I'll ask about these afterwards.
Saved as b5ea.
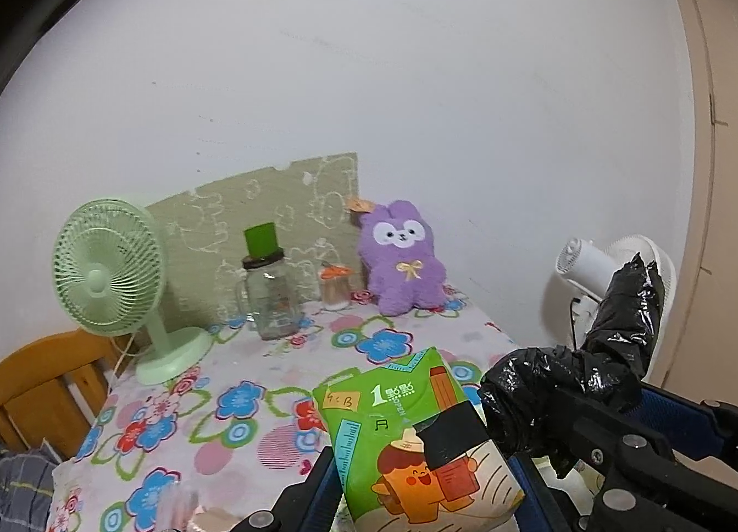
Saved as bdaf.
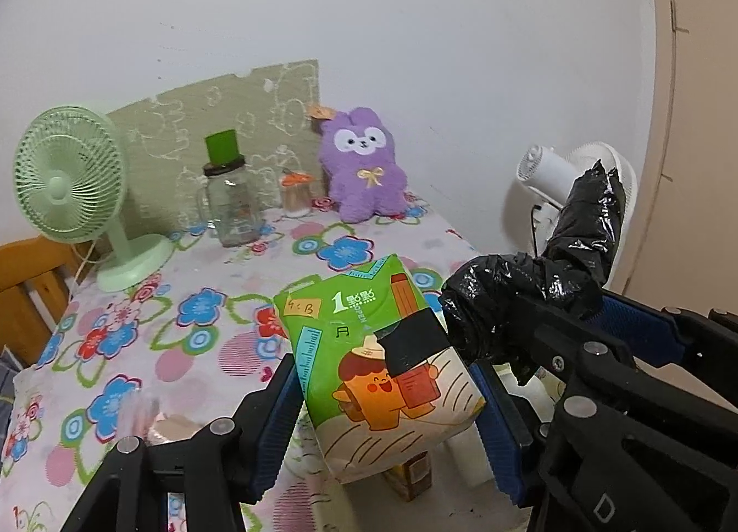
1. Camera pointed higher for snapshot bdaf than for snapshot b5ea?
no
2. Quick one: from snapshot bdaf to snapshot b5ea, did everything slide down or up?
down
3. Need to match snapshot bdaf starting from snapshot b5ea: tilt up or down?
down
